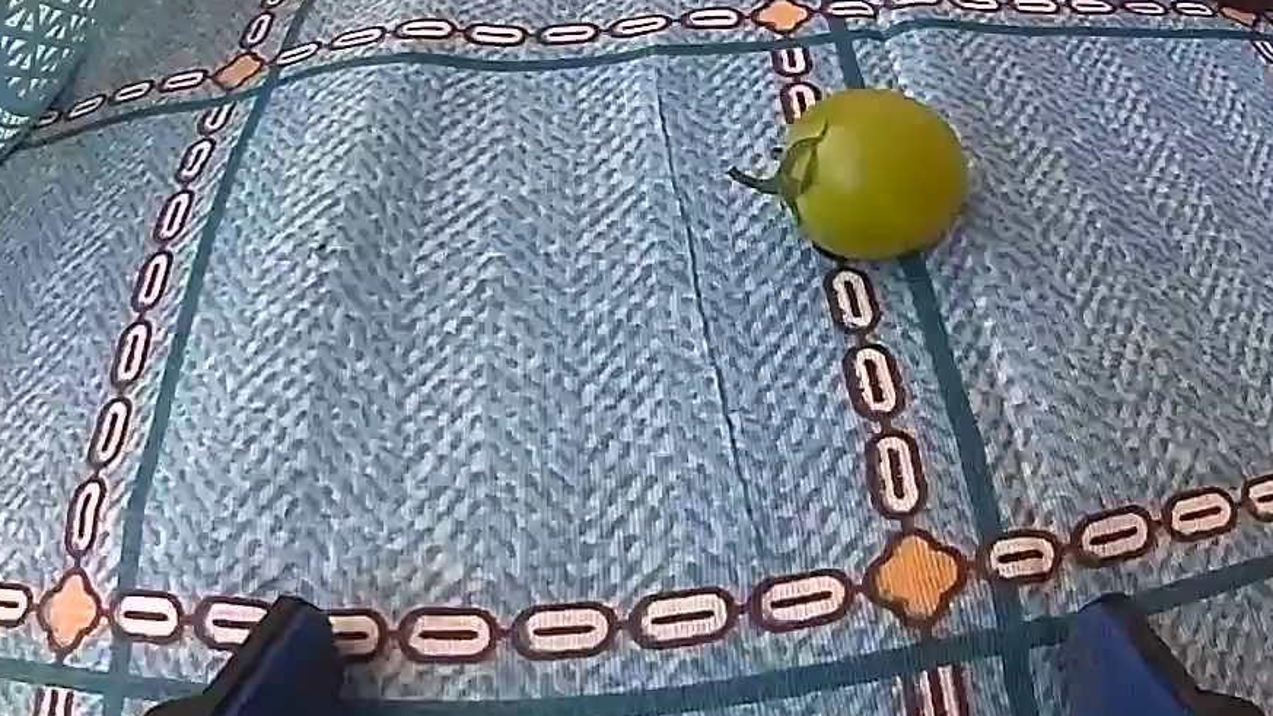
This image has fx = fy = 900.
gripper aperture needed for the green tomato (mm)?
approximately 30 mm

